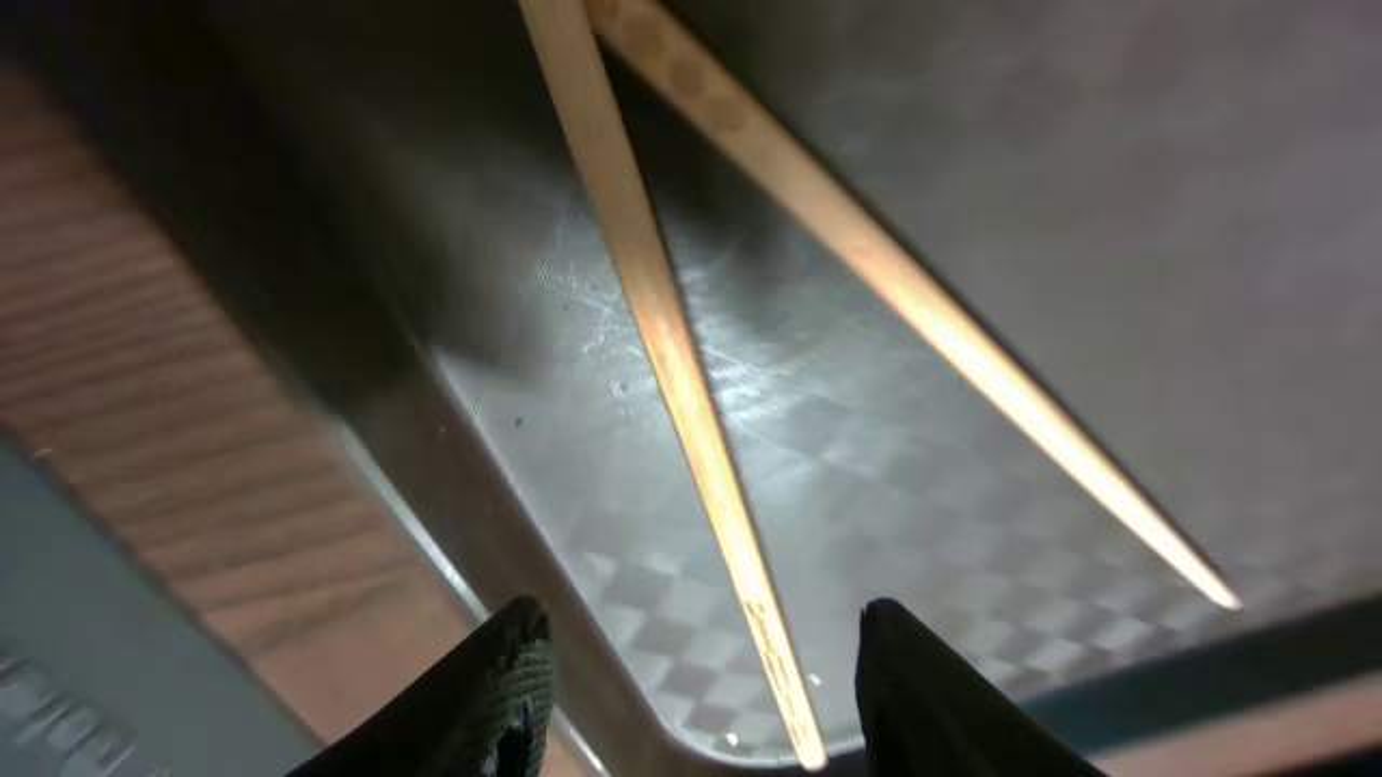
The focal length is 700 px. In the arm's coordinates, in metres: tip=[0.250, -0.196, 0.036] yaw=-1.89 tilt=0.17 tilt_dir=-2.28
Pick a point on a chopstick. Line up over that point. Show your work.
Chopstick: at (640, 39)
Where the gripper would land: (656, 451)
Gap right in the picture ~ -0.001 m
Gap up in the picture ~ 0.070 m
Picture right, in the arm's axes = (cos(yaw), sin(yaw)) = (cos(-1.89), sin(-1.89)) = (-0.314, -0.949)
Picture up, in the arm's axes = (-sin(yaw), cos(yaw)) = (0.949, -0.314)
Move = gap right * picture right + gap up * picture up = -0.001 * (-0.314, -0.949) + 0.070 * (0.949, -0.314) = (0.067, -0.021) m
New position = tip + move = (0.250, -0.196) + (0.067, -0.021) = (0.317, -0.217) m
Length of the move = sqrt(0.067**2 + (-0.021)**2) = 0.070 m
Lined up before the move (within 0.02 m)? 0.070 >= 0.02, so no
